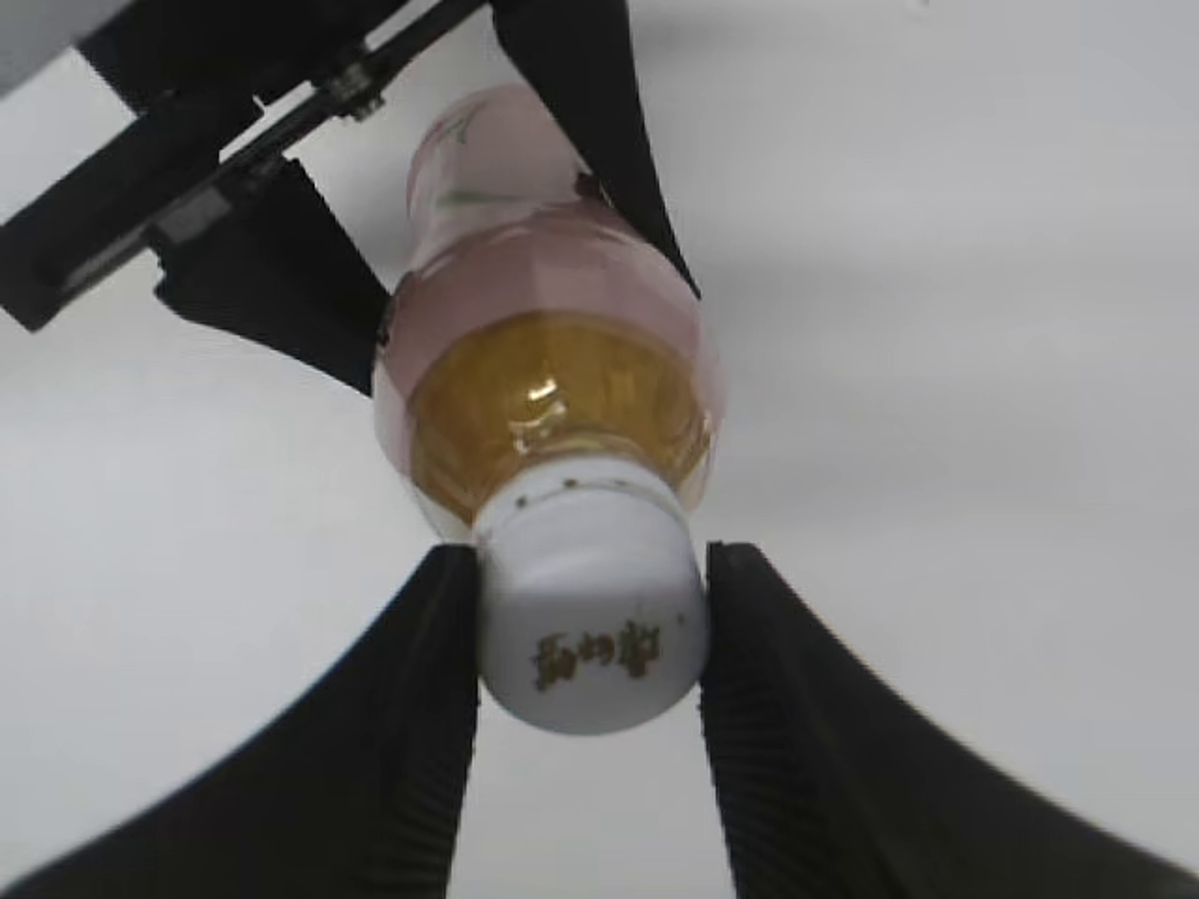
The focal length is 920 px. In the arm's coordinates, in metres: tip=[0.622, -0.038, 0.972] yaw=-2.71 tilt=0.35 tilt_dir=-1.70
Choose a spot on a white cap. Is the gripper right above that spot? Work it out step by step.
White cap: at (591, 628)
Where the gripper would land: (595, 608)
Offset right in the image: about -0.004 m
Offset up in the image: about 0.003 m
Image right, in the arm's axes = (cos(yaw), sin(yaw)) = (cos(-2.71), sin(-2.71)) = (-0.908, -0.418)
Image up, in the arm's axes = (-sin(yaw), cos(yaw)) = (0.418, -0.908)
Move = offset right * image right + offset up * image up = -0.004 * (-0.908, -0.418) + 0.003 * (0.418, -0.908) = (0.005, -0.001) m
Target = tip + move = (0.622, -0.038) + (0.005, -0.001) = (0.627, -0.039) m
Length of the move = sqrt(0.005^2 + (-0.001)^2) = 0.005 m
Lined up (within 0.02 m)? 0.005 < 0.02, so yes
